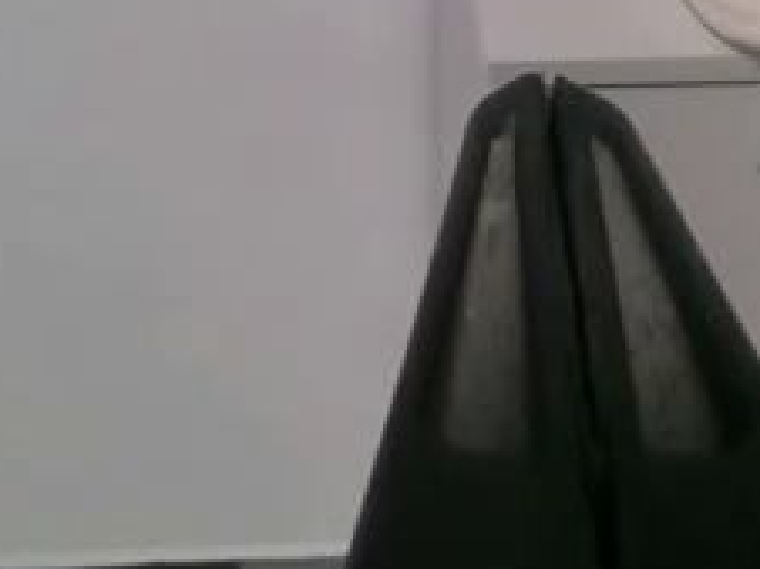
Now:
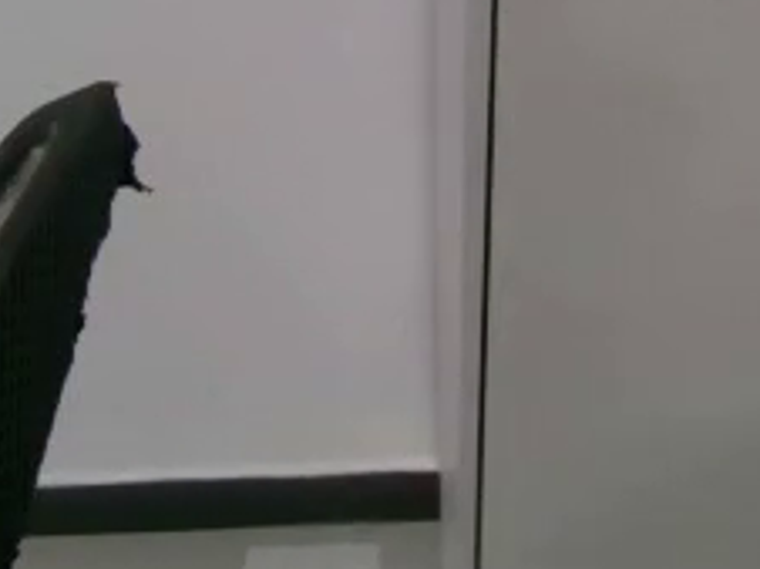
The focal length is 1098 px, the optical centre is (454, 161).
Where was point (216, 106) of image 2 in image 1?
[209, 199]
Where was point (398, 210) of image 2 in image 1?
[400, 301]
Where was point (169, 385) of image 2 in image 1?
[160, 471]
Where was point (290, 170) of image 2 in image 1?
[287, 261]
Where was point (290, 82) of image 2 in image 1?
[287, 175]
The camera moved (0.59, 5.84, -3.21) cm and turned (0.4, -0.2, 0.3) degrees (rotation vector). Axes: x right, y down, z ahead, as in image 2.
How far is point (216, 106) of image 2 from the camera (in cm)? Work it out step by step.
Match in image 1: (209, 199)
Lens distortion: small
With the camera's turn undone = (209, 199) rotated by (-0.4, 0.2, -0.3) degrees = (213, 208)
Parallax in y = 208 − 106 = 102 px
Pixels from centre = 208 − 161 = 47 px
Depth = (focal length × move down − pixels from centre × move ahead) ÷ parallax = (1098 × 5.84 − 47 × (-3.21)) ÷ 102 = (6412.32 − (-150.87)) ÷ 102 = 6563.19 ÷ 102 = 64.3 cm
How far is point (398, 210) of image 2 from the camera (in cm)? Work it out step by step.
Match in image 1: (400, 301)
Lens distortion: small
With the camera's turn undone = (400, 301) rotated by (-0.4, 0.2, -0.3) degrees = (405, 309)
Parallax in y = 309 − 210 = 99 px
Pixels from centre = 309 − 161 = 148 px
Depth = (focal length × move down − pixels from centre × move ahead) ÷ parallax = (1098 × 5.84 − 148 × (-3.21)) ÷ 99 = (6412.32 − (-475.08)) ÷ 99 = 6887.4 ÷ 99 = 69.6 cm
